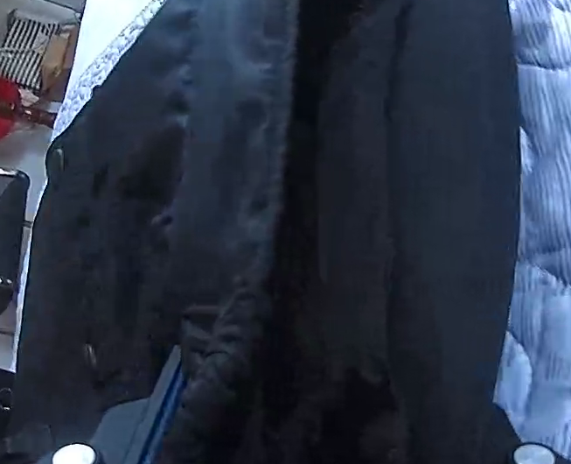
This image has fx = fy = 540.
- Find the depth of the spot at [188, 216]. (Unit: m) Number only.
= 0.144
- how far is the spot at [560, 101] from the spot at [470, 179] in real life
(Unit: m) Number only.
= 0.053
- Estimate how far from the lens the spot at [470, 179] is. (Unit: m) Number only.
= 0.144
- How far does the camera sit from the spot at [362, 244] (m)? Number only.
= 0.129
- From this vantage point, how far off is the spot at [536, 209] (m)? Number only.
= 0.161
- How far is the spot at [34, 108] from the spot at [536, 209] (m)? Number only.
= 2.489
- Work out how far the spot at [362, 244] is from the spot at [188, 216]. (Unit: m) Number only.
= 0.048
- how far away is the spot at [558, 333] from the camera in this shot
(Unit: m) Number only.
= 0.145
